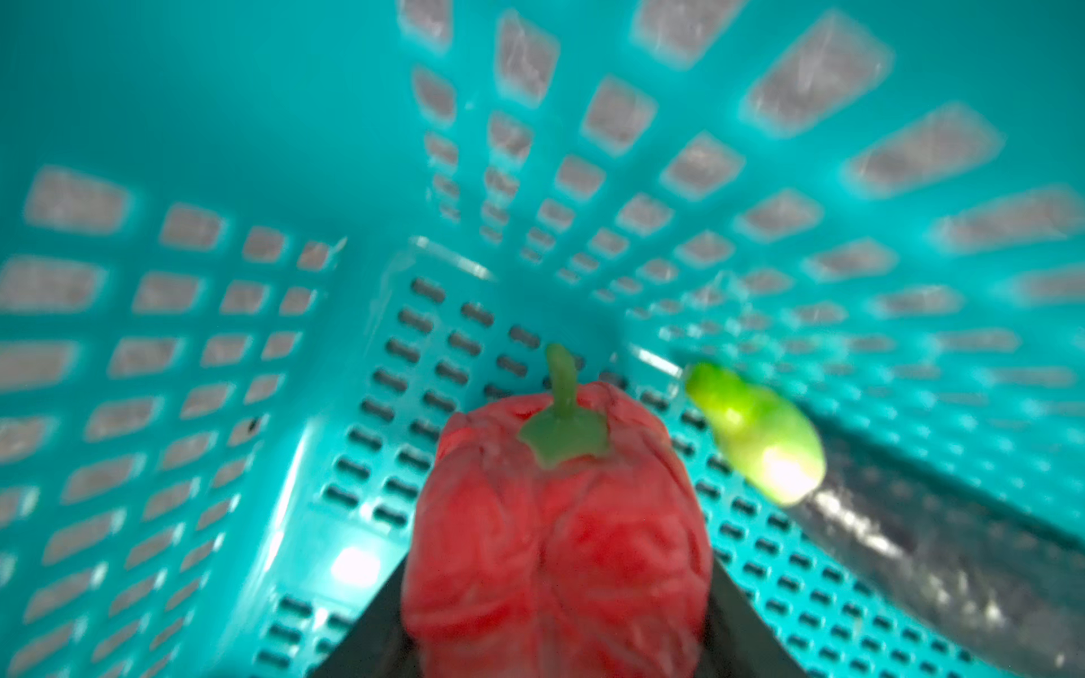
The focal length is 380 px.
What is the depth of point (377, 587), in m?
0.12
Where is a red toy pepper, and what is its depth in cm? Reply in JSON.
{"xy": [558, 528], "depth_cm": 6.7}
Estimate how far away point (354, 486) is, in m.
0.11
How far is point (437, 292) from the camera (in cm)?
10.9
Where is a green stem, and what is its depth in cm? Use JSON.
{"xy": [563, 432], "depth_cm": 7.8}
